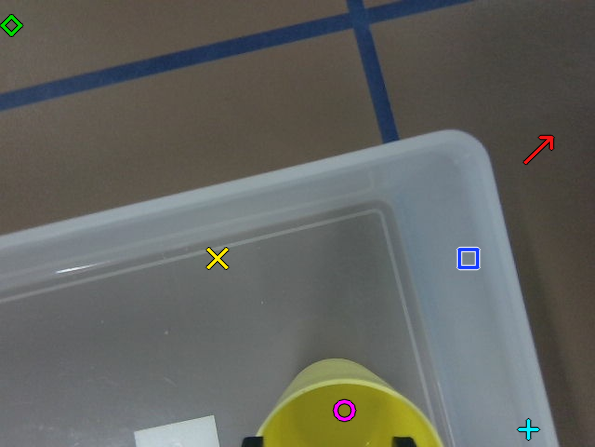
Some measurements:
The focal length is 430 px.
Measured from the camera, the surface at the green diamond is 25.2 centimeters away.
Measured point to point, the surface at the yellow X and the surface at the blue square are 13.6 centimeters apart.
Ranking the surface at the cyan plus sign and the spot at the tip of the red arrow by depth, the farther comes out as the spot at the tip of the red arrow.
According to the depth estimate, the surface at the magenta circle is 23.1 centimeters from the camera.
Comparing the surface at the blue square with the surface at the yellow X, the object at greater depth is the surface at the yellow X.
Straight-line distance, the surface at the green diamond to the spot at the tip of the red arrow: 32.8 centimeters.
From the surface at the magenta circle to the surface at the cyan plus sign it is 9.5 centimeters.
